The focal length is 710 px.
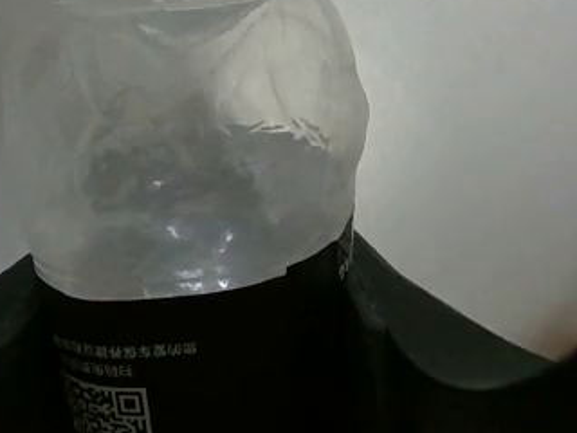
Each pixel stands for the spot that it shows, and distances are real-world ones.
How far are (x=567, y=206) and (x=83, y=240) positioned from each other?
16.9 cm

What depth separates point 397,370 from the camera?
2.92 inches

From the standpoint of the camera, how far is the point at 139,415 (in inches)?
3.81

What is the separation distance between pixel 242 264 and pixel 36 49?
0.09m

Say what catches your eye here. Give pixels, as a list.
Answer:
- clear bottle (188,255)

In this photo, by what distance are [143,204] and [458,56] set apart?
127 millimetres

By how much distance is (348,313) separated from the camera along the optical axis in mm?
101

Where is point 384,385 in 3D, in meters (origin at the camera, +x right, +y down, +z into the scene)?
(0.010, 0.018, 0.078)

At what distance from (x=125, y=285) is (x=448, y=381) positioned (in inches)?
1.77

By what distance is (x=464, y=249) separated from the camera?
215mm

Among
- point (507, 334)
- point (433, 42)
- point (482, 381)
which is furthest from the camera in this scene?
point (507, 334)

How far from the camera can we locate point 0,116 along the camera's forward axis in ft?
0.55

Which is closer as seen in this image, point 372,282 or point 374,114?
point 372,282

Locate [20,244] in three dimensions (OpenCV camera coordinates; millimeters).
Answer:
(-70, 7, 180)

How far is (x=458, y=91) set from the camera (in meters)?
0.20

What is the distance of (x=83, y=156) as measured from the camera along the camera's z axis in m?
0.10

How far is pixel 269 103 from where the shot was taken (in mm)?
99

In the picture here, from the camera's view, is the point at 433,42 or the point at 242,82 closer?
the point at 242,82
